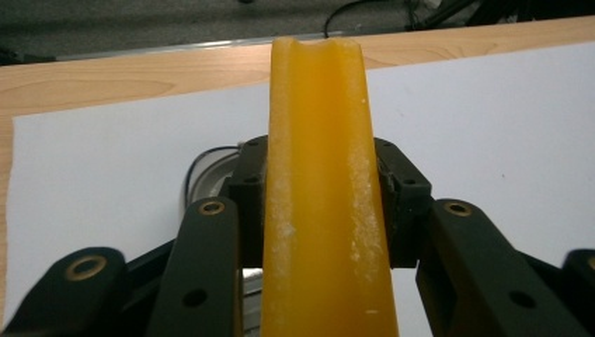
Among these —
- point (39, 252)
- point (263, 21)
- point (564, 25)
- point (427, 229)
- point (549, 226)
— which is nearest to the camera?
point (427, 229)

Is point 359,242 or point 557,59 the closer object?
point 359,242

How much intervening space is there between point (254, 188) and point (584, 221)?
0.308 m

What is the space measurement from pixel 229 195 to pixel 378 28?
4.421 ft

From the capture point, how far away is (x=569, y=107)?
31.9 cm

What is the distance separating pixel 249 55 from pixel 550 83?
12.93 inches

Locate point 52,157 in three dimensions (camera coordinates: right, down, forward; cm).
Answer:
(-16.0, -0.7, 19.8)

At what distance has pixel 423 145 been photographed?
10.15 inches

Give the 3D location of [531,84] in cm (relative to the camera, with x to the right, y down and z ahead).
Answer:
(25.3, -8.9, 32.4)

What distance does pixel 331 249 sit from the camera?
0.248ft

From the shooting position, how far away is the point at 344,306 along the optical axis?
0.070 m

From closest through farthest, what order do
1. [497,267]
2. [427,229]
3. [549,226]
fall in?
[497,267], [427,229], [549,226]

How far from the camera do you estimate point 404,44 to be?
1.071ft

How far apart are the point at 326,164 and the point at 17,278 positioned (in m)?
0.197

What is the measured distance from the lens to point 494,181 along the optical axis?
255 mm

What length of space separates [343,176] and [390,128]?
19.2 cm

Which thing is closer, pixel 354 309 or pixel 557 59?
pixel 354 309

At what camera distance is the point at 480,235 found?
6.6cm

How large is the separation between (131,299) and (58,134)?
0.198m

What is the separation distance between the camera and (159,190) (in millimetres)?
201

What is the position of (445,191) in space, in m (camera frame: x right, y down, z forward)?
(0.119, 0.019, 0.242)

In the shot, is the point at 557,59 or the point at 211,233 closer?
the point at 211,233

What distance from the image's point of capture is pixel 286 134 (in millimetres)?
88
